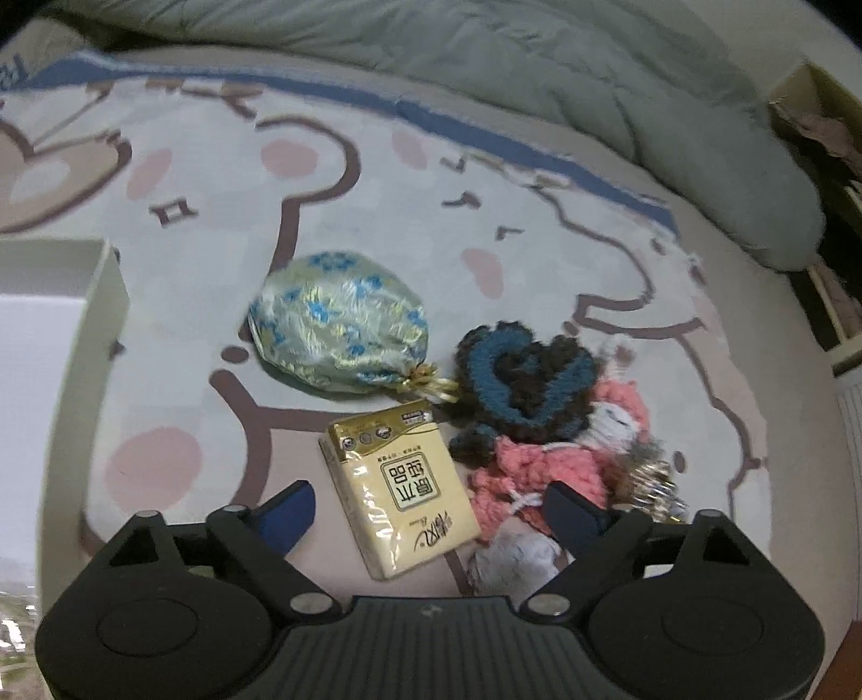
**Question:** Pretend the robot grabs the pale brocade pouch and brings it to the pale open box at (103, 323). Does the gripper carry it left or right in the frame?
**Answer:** left

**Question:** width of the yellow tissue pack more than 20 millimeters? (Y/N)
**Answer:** Y

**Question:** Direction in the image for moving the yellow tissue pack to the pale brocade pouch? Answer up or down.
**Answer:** up

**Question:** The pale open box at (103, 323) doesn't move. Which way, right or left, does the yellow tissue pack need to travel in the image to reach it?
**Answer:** left

